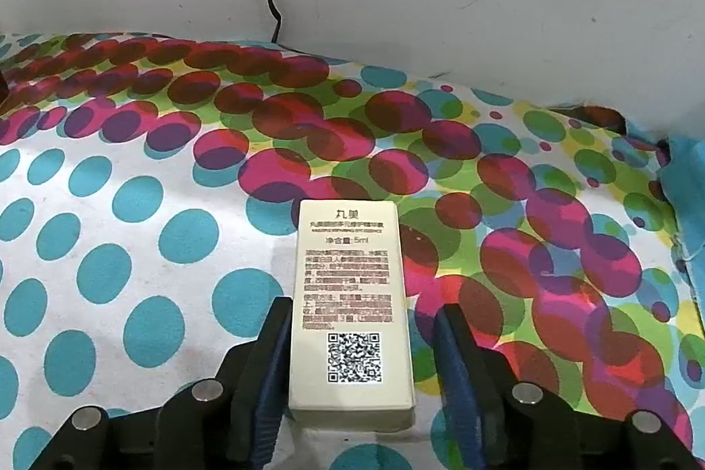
By my estimate, the cream box is 10.4 centimeters from the camera.
A gripper closing on the cream box needs an opening of about 2.9 centimeters.
